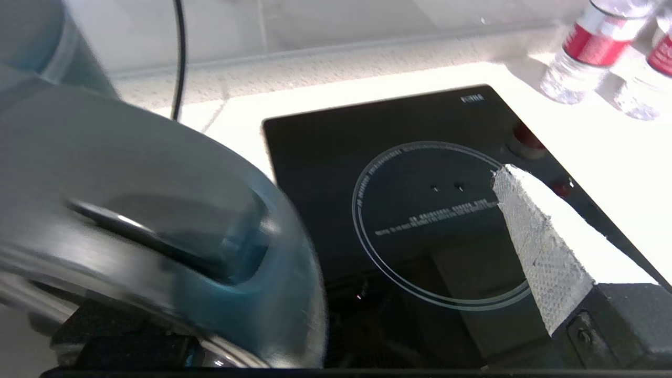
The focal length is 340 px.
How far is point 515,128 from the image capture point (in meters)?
0.42

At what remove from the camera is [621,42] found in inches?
15.29

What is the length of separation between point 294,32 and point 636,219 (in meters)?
0.45

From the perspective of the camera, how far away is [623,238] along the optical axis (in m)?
0.32

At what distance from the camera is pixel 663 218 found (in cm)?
36.8

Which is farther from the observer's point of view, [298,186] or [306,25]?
[306,25]

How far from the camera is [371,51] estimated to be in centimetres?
47.7

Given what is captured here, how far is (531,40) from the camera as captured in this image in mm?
540

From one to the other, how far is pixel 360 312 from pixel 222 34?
1.168 ft

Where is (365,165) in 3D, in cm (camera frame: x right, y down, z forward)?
(3.2, -3.2, 38.0)

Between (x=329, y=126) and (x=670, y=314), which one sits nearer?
(x=670, y=314)

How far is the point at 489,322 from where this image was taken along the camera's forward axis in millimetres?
285

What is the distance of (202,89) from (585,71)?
0.49 m

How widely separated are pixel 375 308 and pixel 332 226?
88 millimetres

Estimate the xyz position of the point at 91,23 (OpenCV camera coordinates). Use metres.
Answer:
(-0.263, -0.183, 0.358)

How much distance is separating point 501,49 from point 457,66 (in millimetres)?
88

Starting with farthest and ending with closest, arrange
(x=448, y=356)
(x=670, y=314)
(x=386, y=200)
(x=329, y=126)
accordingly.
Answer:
(x=329, y=126) → (x=386, y=200) → (x=448, y=356) → (x=670, y=314)

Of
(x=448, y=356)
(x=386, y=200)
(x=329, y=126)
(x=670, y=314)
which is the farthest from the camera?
(x=329, y=126)

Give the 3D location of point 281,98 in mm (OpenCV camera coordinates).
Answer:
(-73, -126, 446)

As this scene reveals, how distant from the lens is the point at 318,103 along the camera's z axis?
44.4 cm

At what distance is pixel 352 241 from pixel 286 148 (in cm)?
13.8

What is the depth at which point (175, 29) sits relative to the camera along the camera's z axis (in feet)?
1.27
